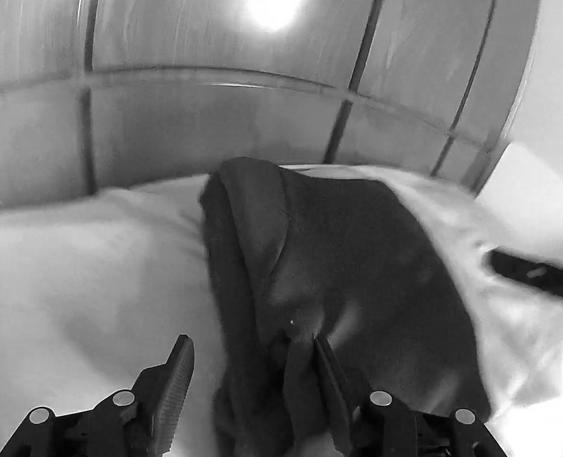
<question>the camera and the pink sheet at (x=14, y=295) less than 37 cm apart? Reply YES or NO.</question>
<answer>YES.</answer>
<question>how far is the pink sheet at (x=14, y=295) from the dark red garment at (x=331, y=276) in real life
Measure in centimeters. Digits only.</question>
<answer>24.2</answer>
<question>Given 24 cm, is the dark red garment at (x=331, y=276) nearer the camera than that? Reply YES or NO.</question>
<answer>YES.</answer>
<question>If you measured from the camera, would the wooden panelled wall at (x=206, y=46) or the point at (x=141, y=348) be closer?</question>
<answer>point at (x=141, y=348)</answer>
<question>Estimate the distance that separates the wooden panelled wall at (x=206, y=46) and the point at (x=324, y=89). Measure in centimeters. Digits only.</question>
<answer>20.4</answer>
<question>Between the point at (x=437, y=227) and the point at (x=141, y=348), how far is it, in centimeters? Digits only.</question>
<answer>45.3</answer>
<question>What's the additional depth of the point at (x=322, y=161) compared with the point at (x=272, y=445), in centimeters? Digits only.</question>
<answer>41.9</answer>
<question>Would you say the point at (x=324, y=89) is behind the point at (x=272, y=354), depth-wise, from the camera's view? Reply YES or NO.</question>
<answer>YES.</answer>
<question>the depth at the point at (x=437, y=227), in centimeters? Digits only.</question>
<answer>44.4</answer>
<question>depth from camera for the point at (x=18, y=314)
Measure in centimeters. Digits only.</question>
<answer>14.7</answer>
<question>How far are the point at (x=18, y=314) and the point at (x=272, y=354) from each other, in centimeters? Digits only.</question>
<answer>18.8</answer>
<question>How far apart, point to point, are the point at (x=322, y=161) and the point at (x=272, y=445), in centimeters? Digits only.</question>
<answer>47.8</answer>
